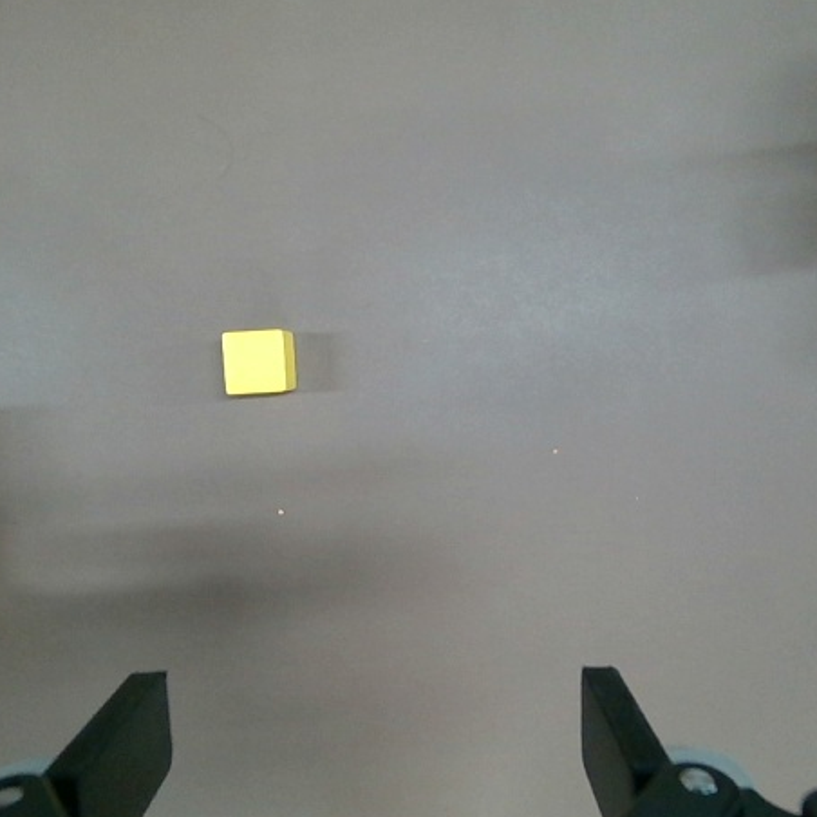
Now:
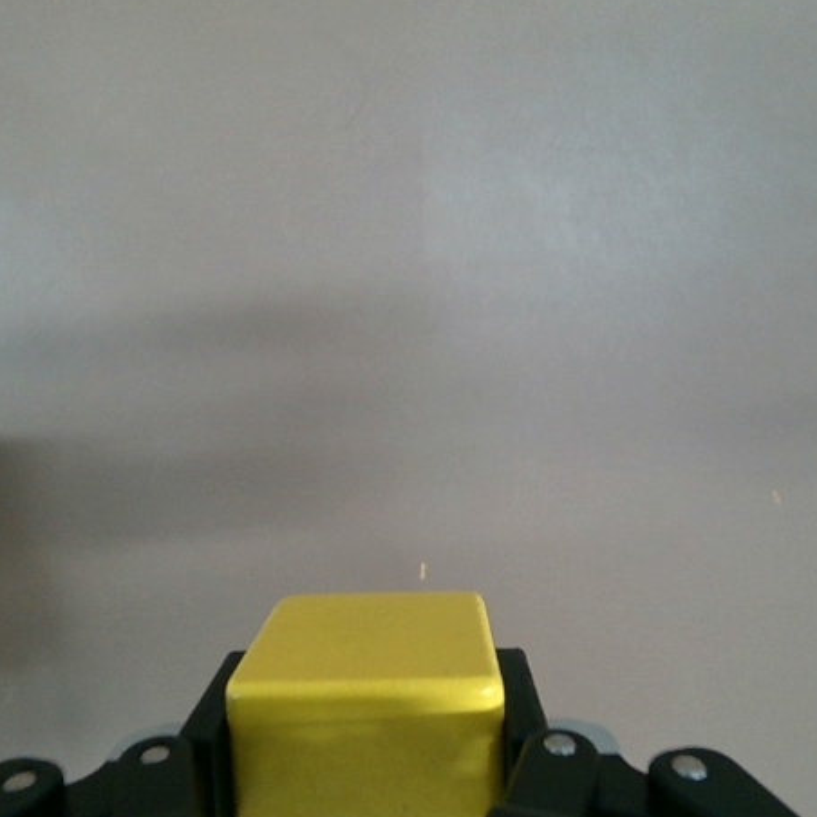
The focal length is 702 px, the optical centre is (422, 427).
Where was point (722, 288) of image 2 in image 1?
[502, 292]
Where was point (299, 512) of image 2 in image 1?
[188, 468]
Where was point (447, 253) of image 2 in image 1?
[296, 269]
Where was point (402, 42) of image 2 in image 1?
[262, 124]
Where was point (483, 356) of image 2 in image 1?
[325, 345]
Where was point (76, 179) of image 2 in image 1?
[34, 220]
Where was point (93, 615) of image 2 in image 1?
[28, 553]
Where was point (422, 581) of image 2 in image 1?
[284, 525]
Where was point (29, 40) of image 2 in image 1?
[7, 128]
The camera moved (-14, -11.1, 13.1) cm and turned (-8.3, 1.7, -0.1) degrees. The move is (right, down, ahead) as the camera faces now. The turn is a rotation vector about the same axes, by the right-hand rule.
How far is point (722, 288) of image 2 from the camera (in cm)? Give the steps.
In image 1: (502, 292)
Lens distortion: small
Corrected for the turn = (502, 292) rotated by (8.3, -1.7, 0.1) degrees = (484, 183)
Disparity in x = 484 − 722 = -238 px
Pixels from centre = 484 − 422 = 62 px
Depth = (focal length × move right − pixels from centre × move ahead) / disparity = (702 × (-14) − 62 × 13.1) / (-238) = (-9828 − 812.2) / (-238) = -10640.2 / (-238) = 44.7 cm
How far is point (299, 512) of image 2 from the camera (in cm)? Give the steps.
In image 1: (188, 468)
Lens distortion: small
Corrected for the turn = (188, 468) rotated by (8.3, -1.7, 0.1) degrees = (164, 366)
Disparity in y = 366 − 512 = -146 px
Pixels from centre = 366 − 427 = -61 px
Depth = (focal length × move down − pixels from centre × move ahead) / disparity = (702 × (-11.1) − (-61) × 13.1) / (-146) = (-7792.2 − (-799.1)) / (-146) = -6993.1 / (-146) = 47.9 cm
